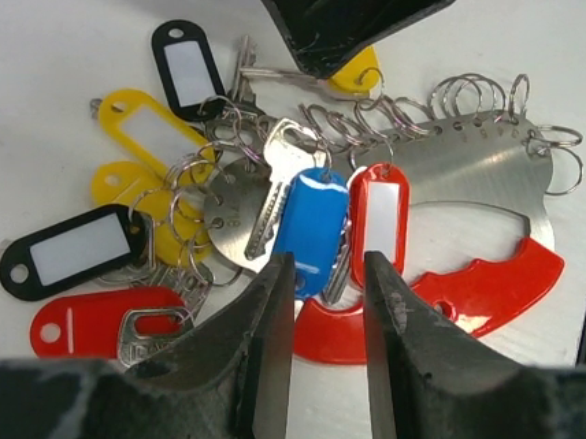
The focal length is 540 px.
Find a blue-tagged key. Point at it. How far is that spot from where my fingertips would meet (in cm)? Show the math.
Where the fingertips would meet: at (327, 262), depth: about 14.9 cm
Blue-tagged key: at (316, 208), depth: about 19.3 cm
Ahead = object depth - fingertip depth = 19.3 - 14.9 = 4.4 cm
Right of the fingertips: about -0.4 cm
Down from the fingertips: about -1.4 cm
Straight-line distance = sqrt(ahead^2 + right^2 + down^2) = sqrt(4.4^2 + (-0.4)^2 + (-1.4)^2) = 4.6 cm
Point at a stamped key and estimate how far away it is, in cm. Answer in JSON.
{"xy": [286, 159], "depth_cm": 20.4}
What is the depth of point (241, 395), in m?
0.064
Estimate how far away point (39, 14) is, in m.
0.207
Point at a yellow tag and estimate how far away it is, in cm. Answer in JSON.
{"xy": [140, 125], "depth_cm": 20.1}
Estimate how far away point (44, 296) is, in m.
0.172
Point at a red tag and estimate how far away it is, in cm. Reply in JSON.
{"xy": [379, 188], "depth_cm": 20.3}
